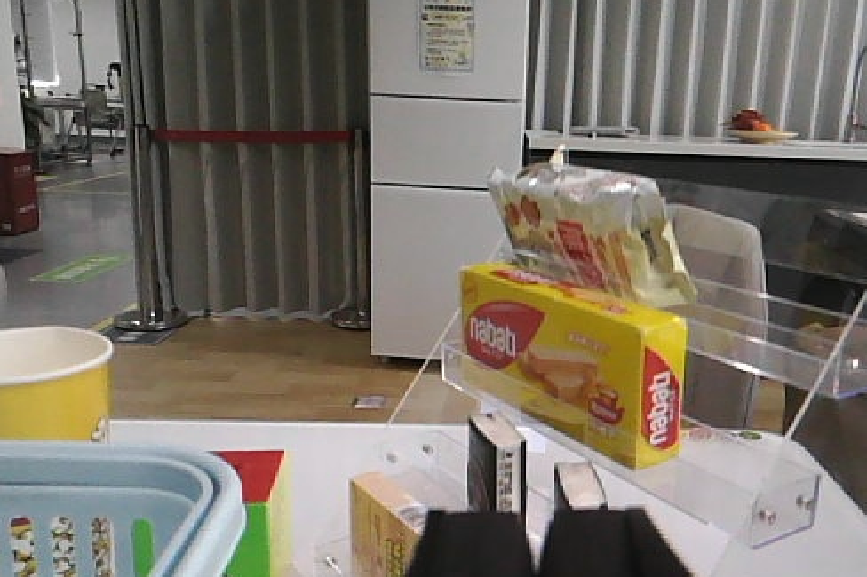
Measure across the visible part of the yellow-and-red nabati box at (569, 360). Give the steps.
Physical size ~ 9.3 cm
Endpoints: (550, 423), (591, 290)
Apparent size = sqrt((591 - 550)**2 + (423 - 290)**2) = 139 px
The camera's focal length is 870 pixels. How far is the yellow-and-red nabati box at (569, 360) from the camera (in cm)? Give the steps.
Distance = focal length * physical size / apparent size = 870 * 9.3 / 139 = 58.2 cm
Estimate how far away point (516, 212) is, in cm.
63.2
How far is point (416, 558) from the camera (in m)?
0.101
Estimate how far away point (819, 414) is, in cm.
45.7
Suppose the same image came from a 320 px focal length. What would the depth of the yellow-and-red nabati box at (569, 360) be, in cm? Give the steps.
Distance = focal length * physical size / apparent size = 320 * 9.3 / 139 = 21.4 cm
